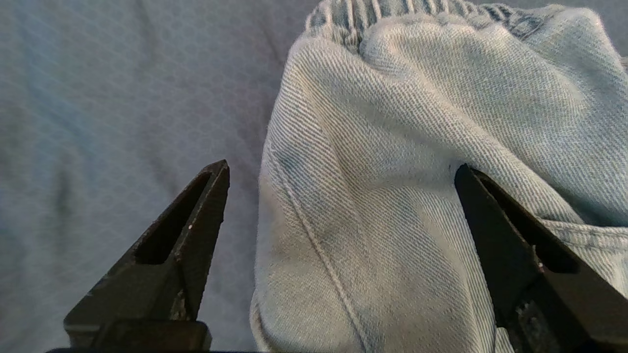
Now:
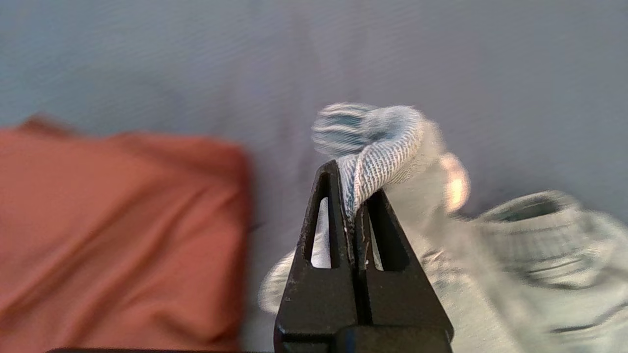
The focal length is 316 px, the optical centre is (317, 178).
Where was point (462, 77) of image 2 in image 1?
out of view
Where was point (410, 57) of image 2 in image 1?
out of view
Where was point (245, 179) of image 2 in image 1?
out of view
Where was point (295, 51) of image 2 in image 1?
out of view
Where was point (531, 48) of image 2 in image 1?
out of view
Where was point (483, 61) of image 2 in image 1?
out of view
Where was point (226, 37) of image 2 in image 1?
out of view
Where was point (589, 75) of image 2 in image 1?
out of view
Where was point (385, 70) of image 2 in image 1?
out of view
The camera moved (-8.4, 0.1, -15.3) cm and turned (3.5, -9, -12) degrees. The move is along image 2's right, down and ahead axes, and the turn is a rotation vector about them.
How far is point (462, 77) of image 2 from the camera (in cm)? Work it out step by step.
Match in image 1: out of view, so can't triangulate
Depth ≈ 33.7 cm
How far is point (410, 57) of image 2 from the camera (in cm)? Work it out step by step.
Match in image 1: out of view, so can't triangulate
Depth ≈ 34.4 cm
